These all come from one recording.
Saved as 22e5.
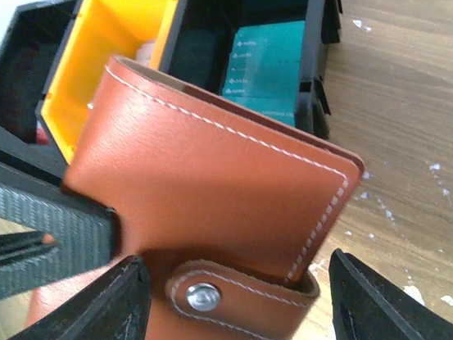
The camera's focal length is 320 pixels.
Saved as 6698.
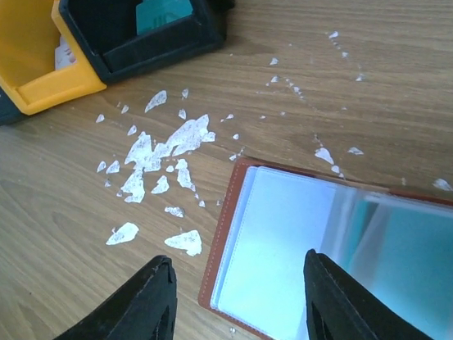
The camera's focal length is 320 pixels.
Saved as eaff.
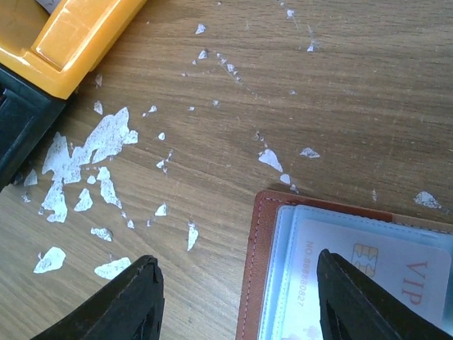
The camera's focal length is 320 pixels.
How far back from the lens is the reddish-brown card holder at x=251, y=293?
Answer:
Maybe 14.7 centimeters.
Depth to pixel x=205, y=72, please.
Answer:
Close to 17.2 centimeters.
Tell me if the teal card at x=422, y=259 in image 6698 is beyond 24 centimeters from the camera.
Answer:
no
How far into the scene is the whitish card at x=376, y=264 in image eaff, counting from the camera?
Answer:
11.7 centimeters or so.
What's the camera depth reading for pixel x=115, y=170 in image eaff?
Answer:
Roughly 20.2 centimeters.
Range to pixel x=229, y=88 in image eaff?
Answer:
I'd estimate 16.4 centimeters.
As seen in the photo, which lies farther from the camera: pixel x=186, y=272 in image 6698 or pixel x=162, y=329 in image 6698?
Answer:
Pixel x=186, y=272 in image 6698 is more distant.
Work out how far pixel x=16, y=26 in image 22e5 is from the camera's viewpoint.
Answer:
That's 37.7 centimeters.
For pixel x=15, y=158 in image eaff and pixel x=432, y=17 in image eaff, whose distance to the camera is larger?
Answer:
Pixel x=15, y=158 in image eaff is the more distant one.
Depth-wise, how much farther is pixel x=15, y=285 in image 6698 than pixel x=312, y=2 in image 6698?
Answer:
My estimate is 10.2 centimeters.
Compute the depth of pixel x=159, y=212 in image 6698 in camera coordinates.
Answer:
Pixel x=159, y=212 in image 6698 sits about 26.0 centimeters away.
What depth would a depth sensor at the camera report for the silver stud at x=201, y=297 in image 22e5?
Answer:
Somewhere near 8.7 centimeters.
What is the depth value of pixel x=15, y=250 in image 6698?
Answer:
Around 34.8 centimeters.
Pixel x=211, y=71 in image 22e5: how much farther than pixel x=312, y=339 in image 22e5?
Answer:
It's 7.6 centimeters farther away.
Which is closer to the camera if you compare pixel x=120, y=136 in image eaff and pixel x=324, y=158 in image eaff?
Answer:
Closer: pixel x=324, y=158 in image eaff
